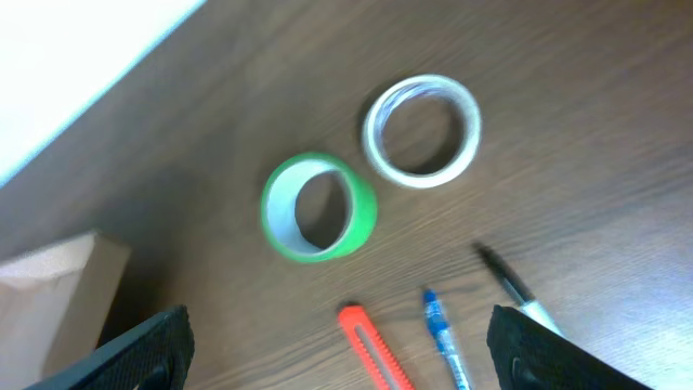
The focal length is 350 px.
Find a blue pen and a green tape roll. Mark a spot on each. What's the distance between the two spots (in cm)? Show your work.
Blue pen: pixel (436, 323), depth ≈ 28.5 cm
Green tape roll: pixel (311, 164), depth ≈ 30.0 cm
Gap in the image plane ≈ 16.7 cm
Depth gap = 30.0 − 28.5 = 1.5 cm
Total distance = √(gap in the image plane² + depth gap²) = √(16.7² + 1.5²) = 16.8 cm
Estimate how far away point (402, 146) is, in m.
0.316
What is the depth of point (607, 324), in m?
0.251
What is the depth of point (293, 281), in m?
0.338
